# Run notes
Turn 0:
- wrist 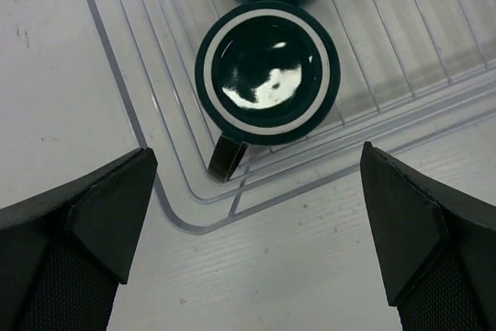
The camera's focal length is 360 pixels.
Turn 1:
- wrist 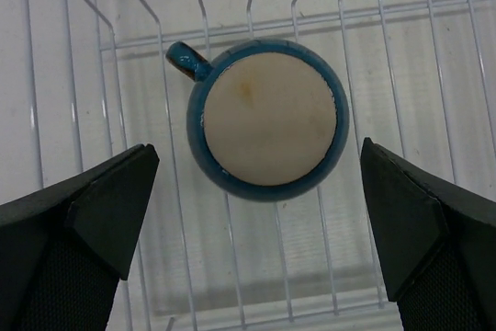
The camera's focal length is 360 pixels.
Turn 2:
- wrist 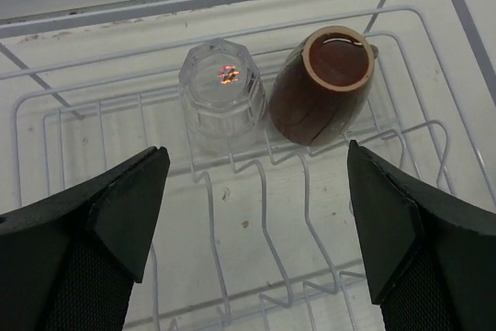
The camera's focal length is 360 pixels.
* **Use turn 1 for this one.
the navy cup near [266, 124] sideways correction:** right 0.5 cm
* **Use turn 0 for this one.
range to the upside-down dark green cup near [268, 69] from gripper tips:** 6.8 cm
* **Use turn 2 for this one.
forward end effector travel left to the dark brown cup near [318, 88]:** 6.2 cm
